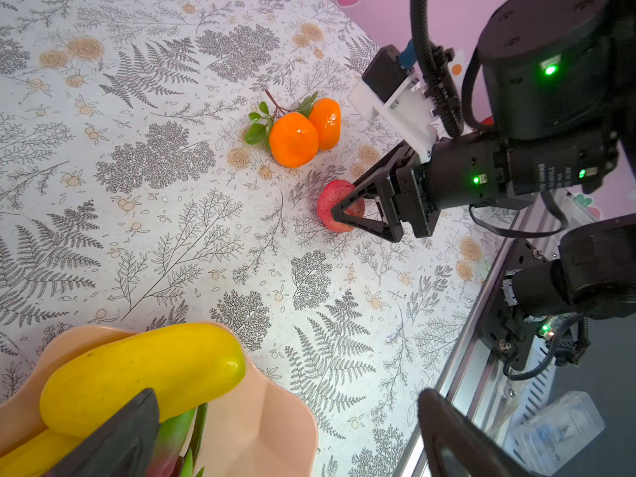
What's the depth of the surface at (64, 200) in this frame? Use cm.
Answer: 24.8 centimeters.
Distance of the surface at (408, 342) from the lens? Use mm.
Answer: 323 millimeters.
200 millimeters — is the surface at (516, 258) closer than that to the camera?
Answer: Nope.
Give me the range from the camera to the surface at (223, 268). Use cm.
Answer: 27.9 centimeters.
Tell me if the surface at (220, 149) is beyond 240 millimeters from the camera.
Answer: Yep.
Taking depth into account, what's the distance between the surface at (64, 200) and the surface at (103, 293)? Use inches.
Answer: 4.0 inches.
